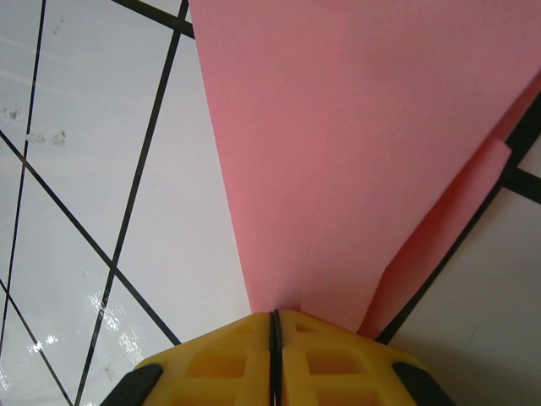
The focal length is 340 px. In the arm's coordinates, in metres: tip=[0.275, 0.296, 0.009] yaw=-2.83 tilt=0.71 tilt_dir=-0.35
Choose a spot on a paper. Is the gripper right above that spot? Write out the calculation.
Paper: at (355, 127)
Where the gripper would land: (281, 327)
Error right in the picture ≈ 0.023 m
Error up in the picture ≈ 0.053 m
Picture right, in the arm's axes = (cos(yaw), sin(yaw)) = (cos(-2.83), sin(-2.83)) = (-0.952, -0.307)
Picture up, in the arm's axes = (-sin(yaw), cos(yaw)) = (0.307, -0.952)
Move = error right · picture right + error up · picture up = 0.023 · (-0.952, -0.307) + 0.053 · (0.307, -0.952) = (-0.006, -0.058) m
Target = tip + move = (0.275, 0.296) + (-0.006, -0.058) = (0.269, 0.238) m
Length of the move = √((-0.006)² + (-0.058)²) = 0.058 m
Lined up (within 0.02 m)? 0.058 ≥ 0.02, so no
